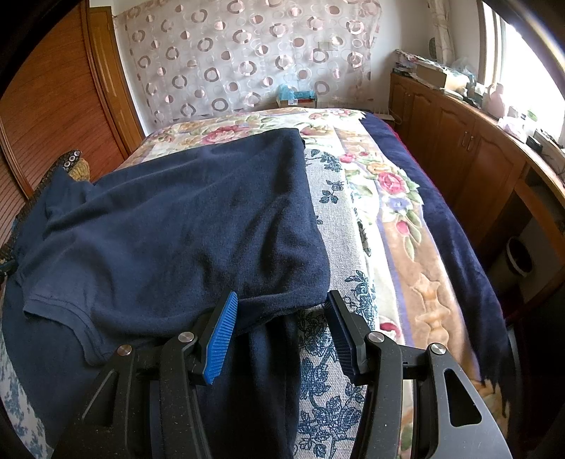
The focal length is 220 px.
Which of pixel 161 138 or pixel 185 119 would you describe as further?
pixel 185 119

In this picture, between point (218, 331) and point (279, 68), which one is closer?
point (218, 331)

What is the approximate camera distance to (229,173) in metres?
0.236

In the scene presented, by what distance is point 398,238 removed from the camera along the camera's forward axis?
1.672 feet

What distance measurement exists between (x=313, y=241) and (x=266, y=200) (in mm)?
63

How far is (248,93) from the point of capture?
5.309 ft

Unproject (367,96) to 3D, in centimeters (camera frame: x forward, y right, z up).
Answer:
(152.5, 75.7, 127.2)

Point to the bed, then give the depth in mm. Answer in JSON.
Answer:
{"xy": [396, 219], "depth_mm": 551}

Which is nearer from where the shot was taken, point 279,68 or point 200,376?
point 200,376

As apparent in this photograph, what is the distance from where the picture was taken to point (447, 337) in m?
0.335

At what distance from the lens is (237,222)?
0.182m

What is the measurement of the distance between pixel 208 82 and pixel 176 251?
6.656 ft

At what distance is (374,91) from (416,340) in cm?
194.8

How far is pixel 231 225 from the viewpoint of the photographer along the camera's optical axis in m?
0.181

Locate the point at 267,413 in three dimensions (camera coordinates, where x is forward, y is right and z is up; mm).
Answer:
(94, -6, -88)

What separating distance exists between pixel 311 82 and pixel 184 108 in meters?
1.169

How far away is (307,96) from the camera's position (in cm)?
150.8

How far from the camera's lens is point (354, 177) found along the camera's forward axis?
686mm
